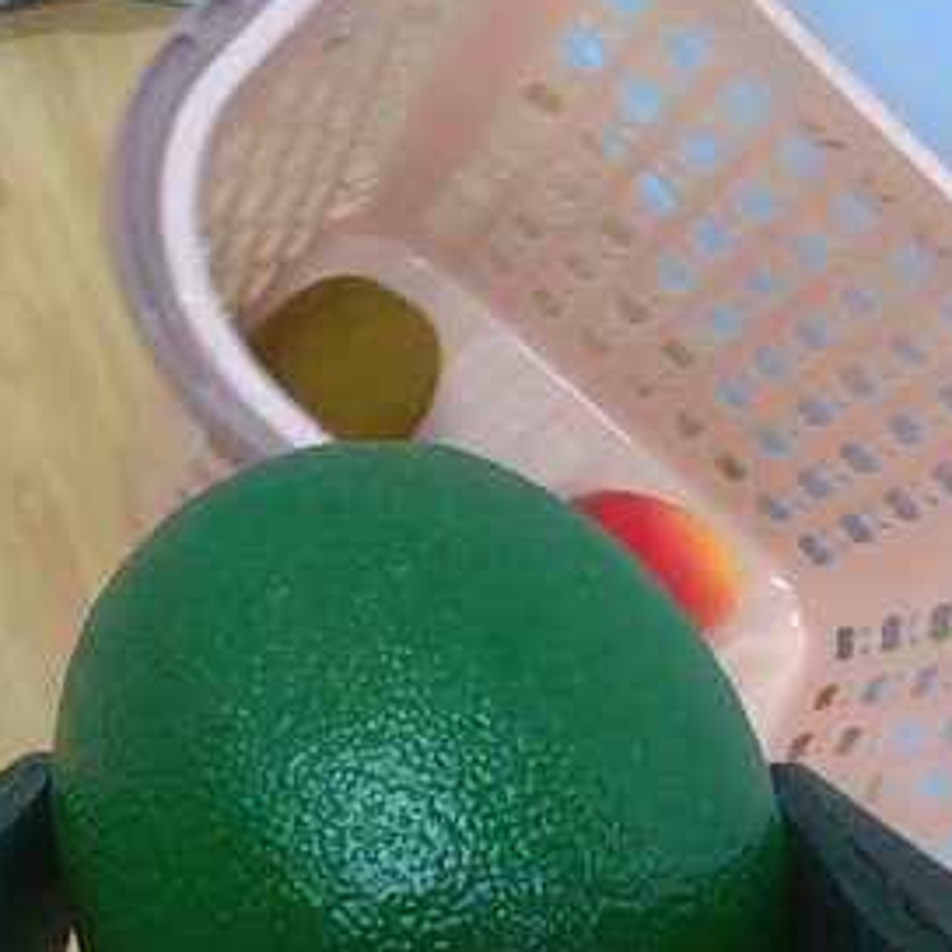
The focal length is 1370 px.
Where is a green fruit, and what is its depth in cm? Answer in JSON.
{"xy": [425, 838], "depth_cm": 10.5}
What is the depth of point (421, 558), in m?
0.118
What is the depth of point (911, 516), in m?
0.460
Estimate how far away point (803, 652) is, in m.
0.506
